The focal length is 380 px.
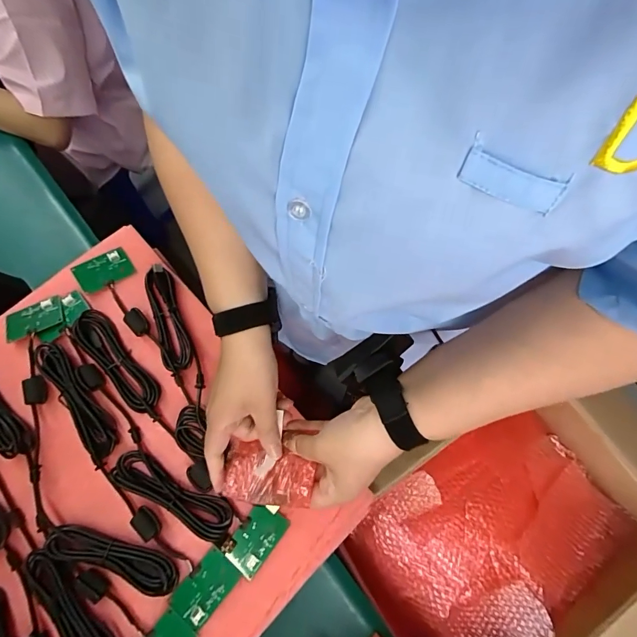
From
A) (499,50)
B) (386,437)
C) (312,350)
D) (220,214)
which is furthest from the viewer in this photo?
(312,350)

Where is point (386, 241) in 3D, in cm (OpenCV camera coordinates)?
(3.1, -3.5, 17.3)

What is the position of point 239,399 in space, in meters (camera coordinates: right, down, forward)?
(-0.071, 0.073, 0.341)

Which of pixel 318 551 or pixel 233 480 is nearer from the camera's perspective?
pixel 233 480

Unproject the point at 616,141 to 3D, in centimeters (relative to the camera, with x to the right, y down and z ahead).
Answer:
(9.4, -5.5, 11.9)

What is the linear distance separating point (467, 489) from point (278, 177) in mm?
619

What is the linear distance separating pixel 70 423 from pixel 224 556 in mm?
243

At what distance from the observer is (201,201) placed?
346 mm

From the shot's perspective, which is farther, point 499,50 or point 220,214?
point 220,214

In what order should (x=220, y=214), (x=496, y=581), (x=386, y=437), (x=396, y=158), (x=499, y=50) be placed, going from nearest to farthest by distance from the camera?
(x=499, y=50), (x=396, y=158), (x=386, y=437), (x=220, y=214), (x=496, y=581)

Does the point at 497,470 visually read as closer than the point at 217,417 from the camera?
No

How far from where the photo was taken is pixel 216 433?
0.357 metres

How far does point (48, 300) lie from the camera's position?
49.2 cm

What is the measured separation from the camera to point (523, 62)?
4.75 inches

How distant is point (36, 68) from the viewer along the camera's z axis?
2.041 ft

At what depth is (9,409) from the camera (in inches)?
17.65

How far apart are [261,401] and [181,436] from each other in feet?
0.527

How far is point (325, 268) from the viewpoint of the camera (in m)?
0.207

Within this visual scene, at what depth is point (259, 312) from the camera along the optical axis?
367mm

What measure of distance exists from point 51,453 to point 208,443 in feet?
0.738

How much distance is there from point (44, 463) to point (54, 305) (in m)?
0.193

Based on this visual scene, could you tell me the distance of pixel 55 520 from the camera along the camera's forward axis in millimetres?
425

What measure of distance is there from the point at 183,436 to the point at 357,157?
1.298ft
